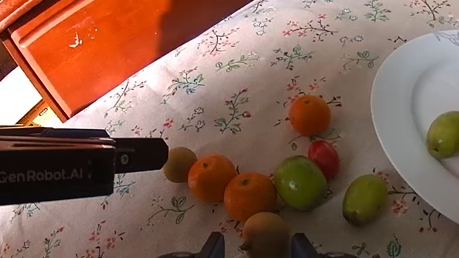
<question>Ranking the objects by how close they appear to the image's bottom edge, closest first, does the brown kiwi rank above the green fruit near (299, 181)?</question>
<answer>yes</answer>
<question>To get the red fruit near (324, 156) centred in the shot as soon as possible, should the camera turn left or right?</question>
<answer>right</answer>
<question>Which direction of camera yaw, right or left, would take the green fruit near (299, 181) farther from the middle of the image?</question>
<answer>left</answer>
